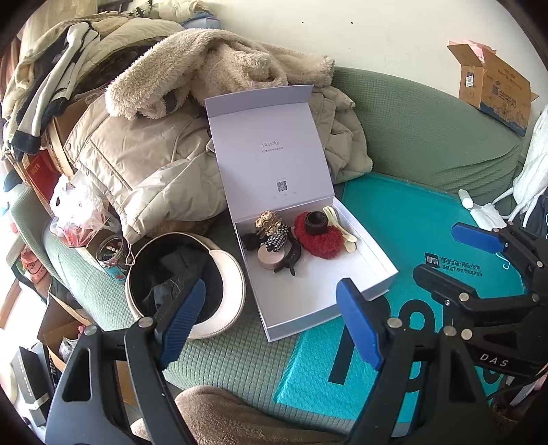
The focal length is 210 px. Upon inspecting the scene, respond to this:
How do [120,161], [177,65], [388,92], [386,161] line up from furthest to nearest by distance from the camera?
1. [386,161]
2. [388,92]
3. [120,161]
4. [177,65]

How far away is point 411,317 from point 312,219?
26.7 centimetres

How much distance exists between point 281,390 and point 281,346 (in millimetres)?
73

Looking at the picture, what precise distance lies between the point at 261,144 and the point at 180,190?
18.5 cm

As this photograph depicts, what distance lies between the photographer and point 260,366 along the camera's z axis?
25.8cm

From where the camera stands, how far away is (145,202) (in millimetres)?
306

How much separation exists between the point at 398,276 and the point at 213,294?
0.34m

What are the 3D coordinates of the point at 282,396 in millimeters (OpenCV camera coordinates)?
(16, 244, 217)

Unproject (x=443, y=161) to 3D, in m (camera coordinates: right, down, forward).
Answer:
(0.589, -0.203, 0.520)

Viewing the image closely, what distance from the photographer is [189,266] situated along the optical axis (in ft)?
1.13

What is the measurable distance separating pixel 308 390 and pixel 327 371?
0.131ft

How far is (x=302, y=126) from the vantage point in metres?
0.43

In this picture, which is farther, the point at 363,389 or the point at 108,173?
the point at 108,173

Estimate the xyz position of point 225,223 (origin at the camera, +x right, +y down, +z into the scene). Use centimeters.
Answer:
(-10.6, 0.7, 48.7)

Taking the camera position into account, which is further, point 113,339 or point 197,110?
point 197,110

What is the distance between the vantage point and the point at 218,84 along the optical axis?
354mm

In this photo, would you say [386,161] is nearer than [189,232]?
No

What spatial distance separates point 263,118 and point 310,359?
453 millimetres

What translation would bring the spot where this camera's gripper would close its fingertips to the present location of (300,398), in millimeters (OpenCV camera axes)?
(41, 212, 81)

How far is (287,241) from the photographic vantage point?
0.42 meters

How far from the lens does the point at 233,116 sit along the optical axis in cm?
39.8

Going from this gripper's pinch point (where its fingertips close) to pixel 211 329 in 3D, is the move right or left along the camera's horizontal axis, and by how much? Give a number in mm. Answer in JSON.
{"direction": "left", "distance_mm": 75}

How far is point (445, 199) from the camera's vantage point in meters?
0.51

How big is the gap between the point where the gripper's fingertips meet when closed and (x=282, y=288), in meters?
0.24

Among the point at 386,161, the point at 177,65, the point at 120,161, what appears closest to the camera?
the point at 177,65

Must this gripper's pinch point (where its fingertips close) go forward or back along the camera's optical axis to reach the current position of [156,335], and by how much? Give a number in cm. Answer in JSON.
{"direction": "back", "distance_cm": 6.5}

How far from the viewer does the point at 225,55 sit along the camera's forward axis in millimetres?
315
